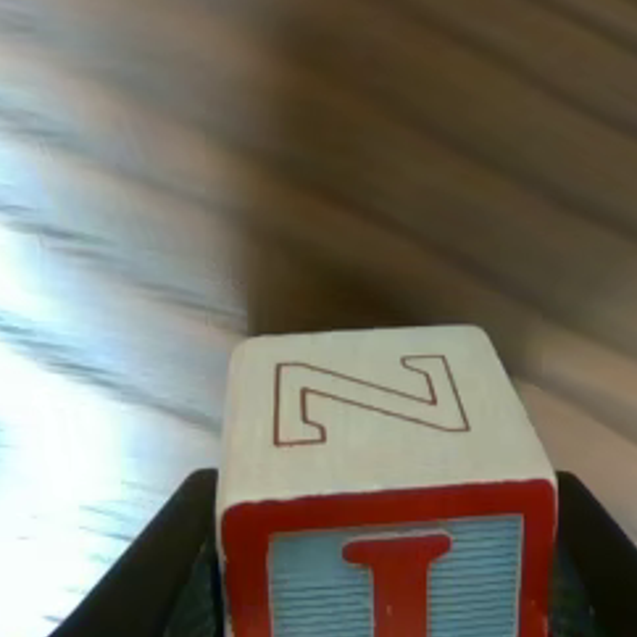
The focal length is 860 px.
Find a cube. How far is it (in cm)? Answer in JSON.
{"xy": [388, 477], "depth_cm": 7.6}
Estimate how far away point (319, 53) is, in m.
0.10
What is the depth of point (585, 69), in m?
0.11
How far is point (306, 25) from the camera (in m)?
0.10
